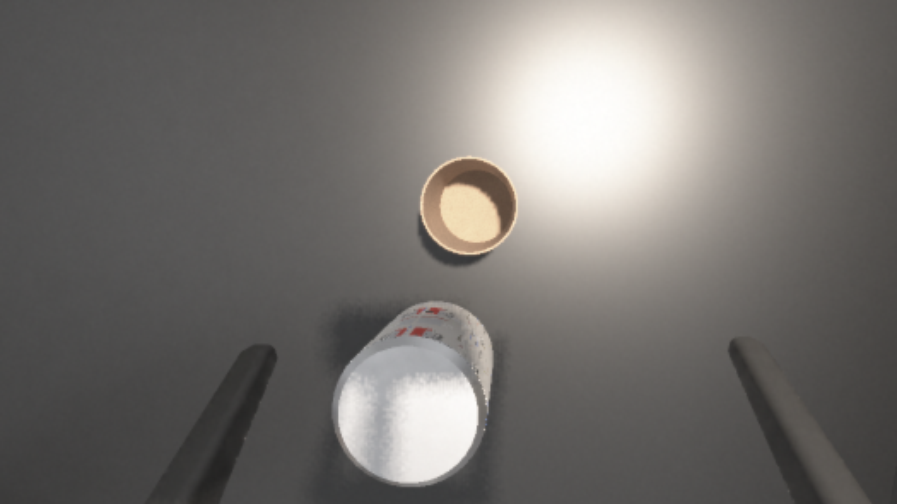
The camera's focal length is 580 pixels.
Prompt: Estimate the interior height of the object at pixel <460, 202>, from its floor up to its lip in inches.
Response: 2.6 in

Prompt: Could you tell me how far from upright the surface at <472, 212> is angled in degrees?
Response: 90°

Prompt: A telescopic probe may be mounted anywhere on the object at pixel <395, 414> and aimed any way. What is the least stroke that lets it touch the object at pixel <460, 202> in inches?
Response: 1.5 in

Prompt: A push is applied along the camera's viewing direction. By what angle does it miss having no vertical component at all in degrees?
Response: 83°

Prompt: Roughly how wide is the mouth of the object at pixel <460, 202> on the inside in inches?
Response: 2.0 in

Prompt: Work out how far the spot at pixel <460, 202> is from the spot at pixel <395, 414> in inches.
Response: 5.8 in

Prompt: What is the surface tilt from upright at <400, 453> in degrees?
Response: 90°

